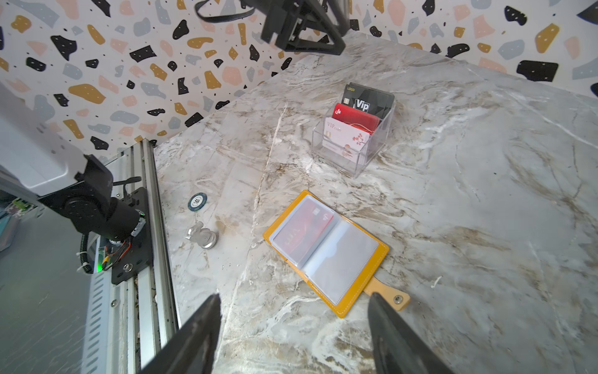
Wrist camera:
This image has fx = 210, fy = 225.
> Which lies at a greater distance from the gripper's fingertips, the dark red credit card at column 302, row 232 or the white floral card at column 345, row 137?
The white floral card.
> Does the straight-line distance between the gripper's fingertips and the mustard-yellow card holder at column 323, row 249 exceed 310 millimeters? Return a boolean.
False
